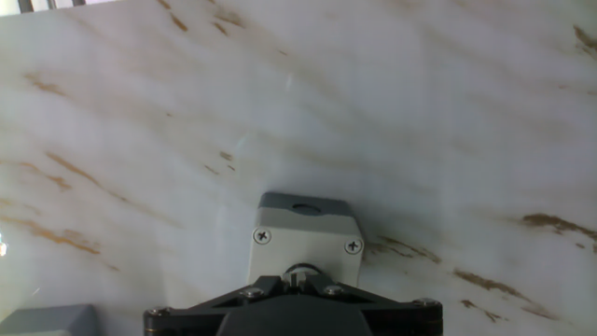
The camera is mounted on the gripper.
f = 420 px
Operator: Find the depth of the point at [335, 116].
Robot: 34 centimeters
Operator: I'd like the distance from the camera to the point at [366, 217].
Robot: 36 centimeters
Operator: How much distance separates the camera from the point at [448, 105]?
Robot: 34 centimeters
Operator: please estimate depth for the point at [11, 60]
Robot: 32 centimeters
